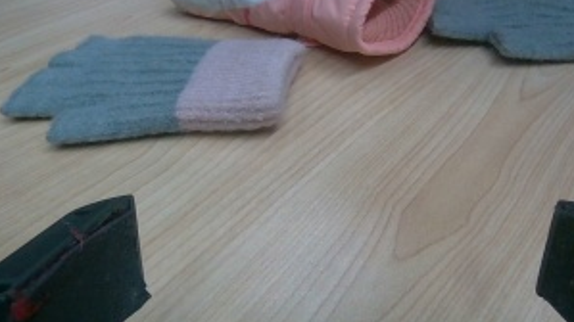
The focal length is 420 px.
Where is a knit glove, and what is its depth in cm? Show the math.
Location: (135, 87)
Edge pixels: (11, 96), (294, 73)
Span in pixels = √((294 - 11)² + (96 - 73)²) = 284 px
Physical span ≈ 15.8 cm
Distance from the camera = focal length × physical span / span in pixels = 420 × 15.8 / 284 = 23.4 cm
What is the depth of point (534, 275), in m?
0.142
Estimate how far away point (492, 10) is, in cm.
26.5
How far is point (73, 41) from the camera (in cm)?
30.0
